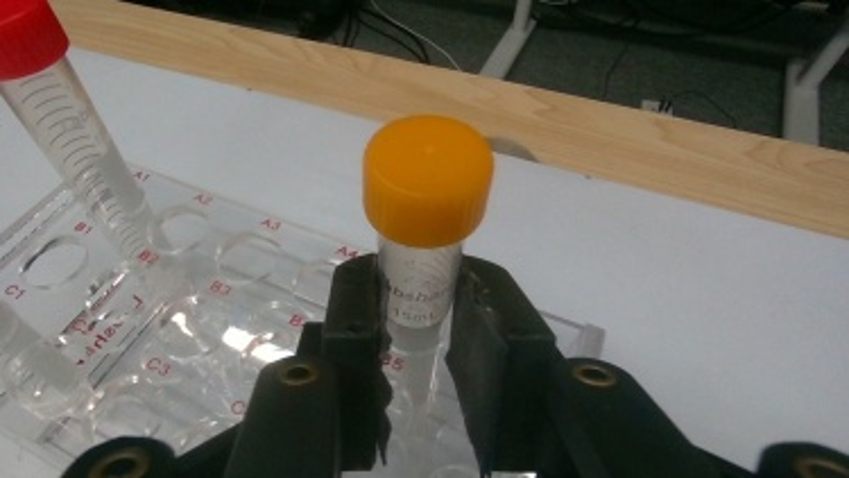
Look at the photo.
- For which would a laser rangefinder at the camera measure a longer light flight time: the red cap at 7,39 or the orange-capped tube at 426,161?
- The red cap
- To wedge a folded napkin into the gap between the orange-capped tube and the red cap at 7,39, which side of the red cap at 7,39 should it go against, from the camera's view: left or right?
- Right
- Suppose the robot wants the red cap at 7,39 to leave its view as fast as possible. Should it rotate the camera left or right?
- Right
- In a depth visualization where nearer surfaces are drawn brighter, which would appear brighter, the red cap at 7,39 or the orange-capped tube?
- The orange-capped tube
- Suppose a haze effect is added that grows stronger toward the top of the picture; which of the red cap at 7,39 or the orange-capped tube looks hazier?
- The red cap
